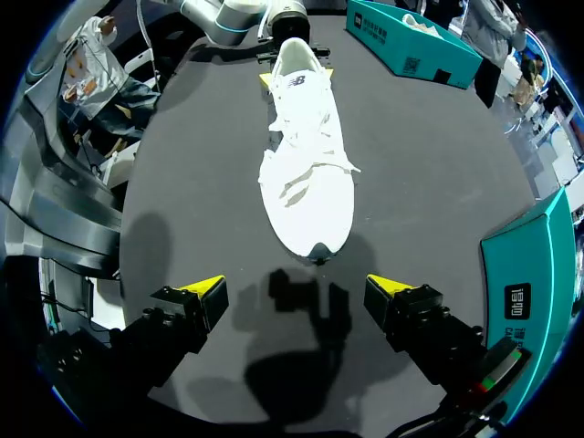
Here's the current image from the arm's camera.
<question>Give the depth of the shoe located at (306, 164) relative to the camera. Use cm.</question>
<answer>17</answer>
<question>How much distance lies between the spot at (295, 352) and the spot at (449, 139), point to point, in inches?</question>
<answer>17</answer>
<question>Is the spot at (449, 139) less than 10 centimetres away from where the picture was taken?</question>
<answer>nope</answer>
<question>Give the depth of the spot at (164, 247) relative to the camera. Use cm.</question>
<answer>24</answer>
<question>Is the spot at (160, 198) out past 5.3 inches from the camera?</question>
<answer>yep</answer>
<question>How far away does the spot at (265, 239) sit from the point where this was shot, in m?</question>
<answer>0.23</answer>
